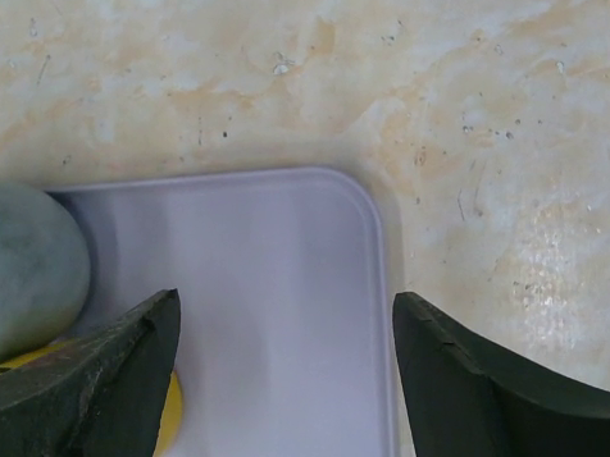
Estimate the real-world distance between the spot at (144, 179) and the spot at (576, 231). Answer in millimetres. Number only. 225
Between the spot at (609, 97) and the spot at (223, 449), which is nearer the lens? spot at (609, 97)
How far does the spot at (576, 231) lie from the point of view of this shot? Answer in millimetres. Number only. 244
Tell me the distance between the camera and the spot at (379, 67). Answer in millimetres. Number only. 259
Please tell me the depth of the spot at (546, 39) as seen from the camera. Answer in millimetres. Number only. 243
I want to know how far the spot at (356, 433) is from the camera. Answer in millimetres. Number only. 266
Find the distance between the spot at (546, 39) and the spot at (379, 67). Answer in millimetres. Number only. 80
